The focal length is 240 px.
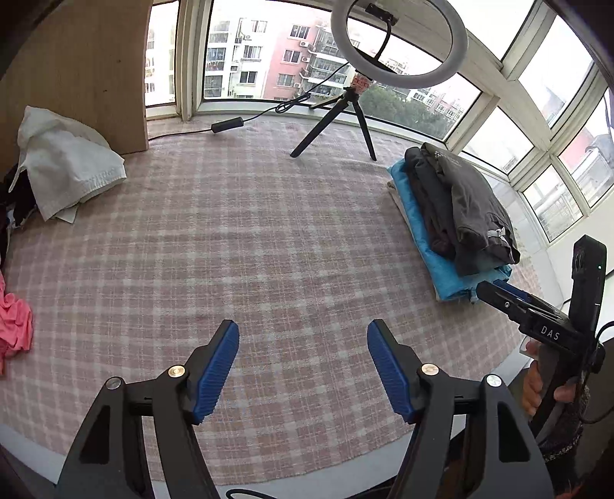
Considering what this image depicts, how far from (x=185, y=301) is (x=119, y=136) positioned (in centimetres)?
36.4

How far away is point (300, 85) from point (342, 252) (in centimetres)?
47.5

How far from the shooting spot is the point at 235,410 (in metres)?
0.217

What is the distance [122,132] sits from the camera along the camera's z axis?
0.303 meters

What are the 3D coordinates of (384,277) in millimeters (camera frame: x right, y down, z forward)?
(128, 28, 356)

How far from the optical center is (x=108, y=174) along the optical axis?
282mm

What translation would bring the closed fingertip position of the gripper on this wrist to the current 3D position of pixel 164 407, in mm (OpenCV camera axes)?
(-41, 10, -79)

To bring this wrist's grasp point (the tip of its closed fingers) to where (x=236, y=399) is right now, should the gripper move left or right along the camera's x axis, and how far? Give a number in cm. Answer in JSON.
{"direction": "left", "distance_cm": 7.4}

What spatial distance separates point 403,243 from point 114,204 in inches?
20.04

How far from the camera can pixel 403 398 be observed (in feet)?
0.206

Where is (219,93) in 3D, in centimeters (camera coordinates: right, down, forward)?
(-22.0, -44.0, 48.0)

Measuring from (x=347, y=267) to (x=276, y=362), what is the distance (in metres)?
0.171

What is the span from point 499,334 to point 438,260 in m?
0.274

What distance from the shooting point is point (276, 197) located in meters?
0.372

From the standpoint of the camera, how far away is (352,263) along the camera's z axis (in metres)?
0.353

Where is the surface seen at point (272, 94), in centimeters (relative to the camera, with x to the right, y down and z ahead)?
(-8.3, -44.4, 51.6)

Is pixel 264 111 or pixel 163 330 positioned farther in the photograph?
pixel 264 111

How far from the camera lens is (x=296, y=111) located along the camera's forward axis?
0.515m

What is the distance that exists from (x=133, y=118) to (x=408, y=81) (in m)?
0.512

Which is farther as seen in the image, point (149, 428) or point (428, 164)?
point (428, 164)

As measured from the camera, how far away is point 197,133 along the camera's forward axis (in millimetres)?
409

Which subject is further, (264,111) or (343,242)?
(264,111)

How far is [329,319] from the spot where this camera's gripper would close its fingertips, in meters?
0.175

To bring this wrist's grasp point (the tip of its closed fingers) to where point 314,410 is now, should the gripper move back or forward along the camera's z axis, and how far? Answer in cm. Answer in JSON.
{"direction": "forward", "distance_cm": 10.6}

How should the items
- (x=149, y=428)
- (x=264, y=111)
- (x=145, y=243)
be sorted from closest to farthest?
1. (x=149, y=428)
2. (x=145, y=243)
3. (x=264, y=111)

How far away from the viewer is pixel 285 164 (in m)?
0.416

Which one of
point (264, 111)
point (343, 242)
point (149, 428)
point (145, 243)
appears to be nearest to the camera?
point (149, 428)
